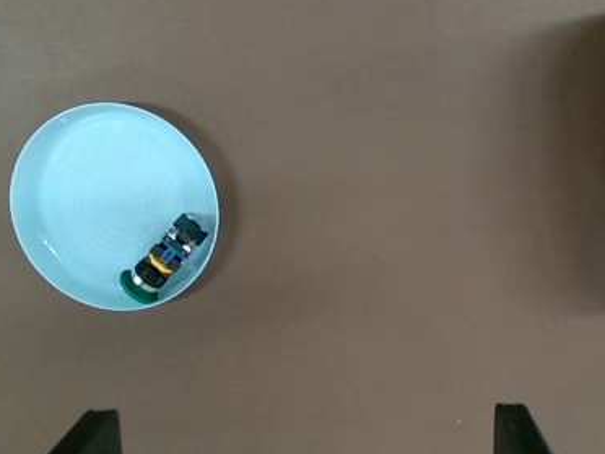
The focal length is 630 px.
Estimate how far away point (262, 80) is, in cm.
53.9
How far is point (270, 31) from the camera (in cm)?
53.1
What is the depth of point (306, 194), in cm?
55.5
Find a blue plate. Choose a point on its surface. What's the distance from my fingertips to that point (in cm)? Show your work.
Where the fingertips would meet: at (312, 418), depth ≈ 16.4 cm
Blue plate: at (106, 176), depth ≈ 56.1 cm
Forward = object depth − fingertip depth = 56.1 − 16.4 = 39.7 cm
Right of the fingertips ≈ -20.8 cm
Down from the fingertips ≈ -6.5 cm
Total distance = √(forward² + right² + down²) = √(39.7² + (-20.8)² + (-6.5)²) = 45.3 cm
